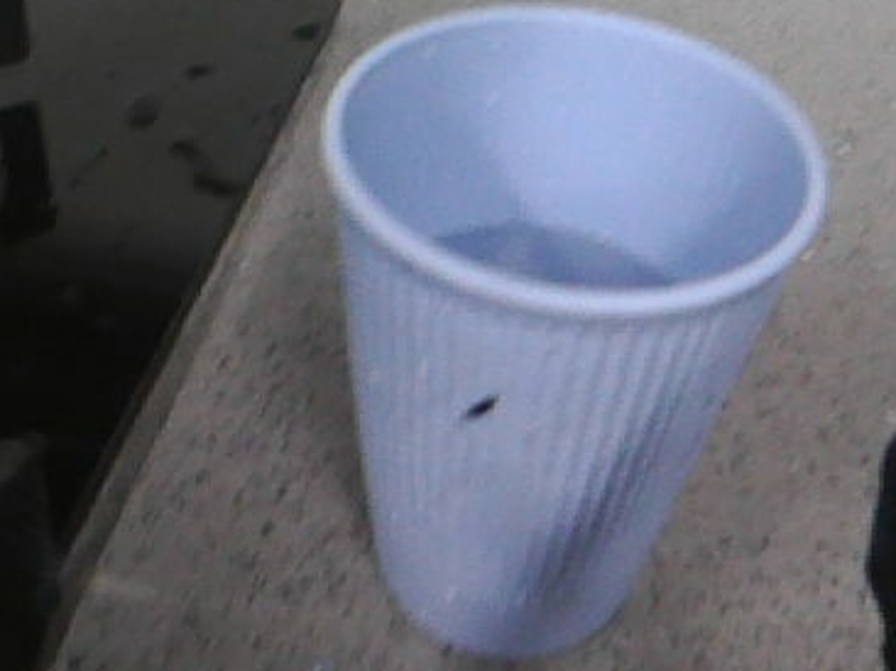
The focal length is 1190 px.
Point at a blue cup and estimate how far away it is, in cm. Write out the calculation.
Position in the image: (578, 194)
Edges: (377, 543), (647, 24)
Span in the image = √((647 − 377)² + (543 − 24)²) = 585 px
Actual span ≈ 11.5 cm
Depth = focal length × actual span ÷ span in the image = 1190 × 11.5 ÷ 585 = 23.4 cm
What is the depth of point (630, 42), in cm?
23.1
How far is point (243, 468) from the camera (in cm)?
27.3
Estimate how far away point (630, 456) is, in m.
0.196
